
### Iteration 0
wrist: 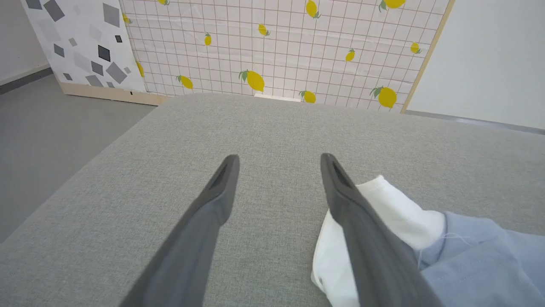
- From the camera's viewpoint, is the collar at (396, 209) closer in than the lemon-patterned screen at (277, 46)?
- Yep.
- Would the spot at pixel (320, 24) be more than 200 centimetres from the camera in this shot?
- Nope.

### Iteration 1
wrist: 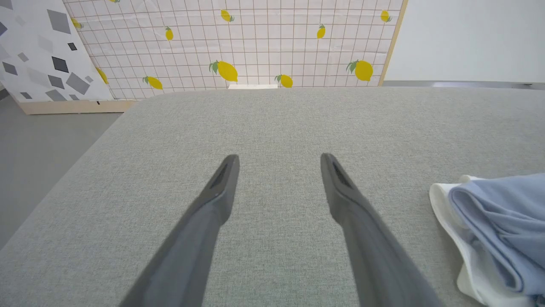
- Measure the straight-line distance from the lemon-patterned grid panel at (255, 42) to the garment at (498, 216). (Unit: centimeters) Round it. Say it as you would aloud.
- Eighty-five centimetres.
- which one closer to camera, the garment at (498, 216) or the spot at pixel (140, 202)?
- The garment at (498, 216).
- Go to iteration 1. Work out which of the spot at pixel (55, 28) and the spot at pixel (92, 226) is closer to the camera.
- The spot at pixel (92, 226).
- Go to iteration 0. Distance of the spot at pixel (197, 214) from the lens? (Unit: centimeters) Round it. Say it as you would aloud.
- Seven centimetres.
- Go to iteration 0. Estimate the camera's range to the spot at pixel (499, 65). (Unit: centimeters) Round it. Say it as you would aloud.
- Ninety centimetres.
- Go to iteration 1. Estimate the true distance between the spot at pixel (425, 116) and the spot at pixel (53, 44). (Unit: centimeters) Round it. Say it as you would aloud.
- One hundred thirty-one centimetres.
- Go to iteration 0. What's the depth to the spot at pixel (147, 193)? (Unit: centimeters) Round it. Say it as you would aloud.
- Twenty-four centimetres.
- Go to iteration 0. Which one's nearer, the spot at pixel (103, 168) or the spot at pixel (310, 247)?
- The spot at pixel (310, 247).
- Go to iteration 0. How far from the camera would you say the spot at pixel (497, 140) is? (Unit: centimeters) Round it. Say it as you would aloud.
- Thirty-seven centimetres.
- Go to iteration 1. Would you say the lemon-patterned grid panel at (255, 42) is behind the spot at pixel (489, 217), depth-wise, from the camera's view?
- Yep.
